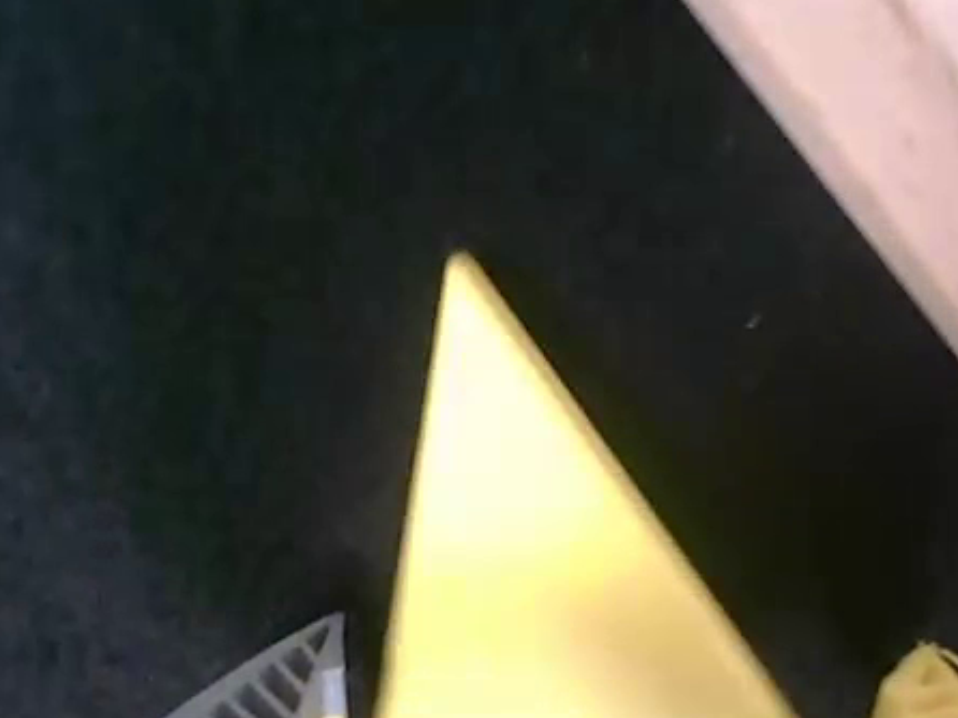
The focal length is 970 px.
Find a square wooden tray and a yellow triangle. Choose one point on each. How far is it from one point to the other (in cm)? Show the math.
Square wooden tray: at (948, 207), depth ≈ 9.1 cm
Yellow triangle: at (561, 680), depth ≈ 10.4 cm
Gap across the image ≈ 5.7 cm
Depth gap = 10.4 − 9.1 = 1.3 cm
Straight-line distance = √(gap across the image² + depth gap²) = √(5.7² + 1.3²) = 5.8 cm
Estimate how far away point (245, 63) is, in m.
0.089
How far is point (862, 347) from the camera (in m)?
0.101
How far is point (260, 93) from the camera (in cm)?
9.0
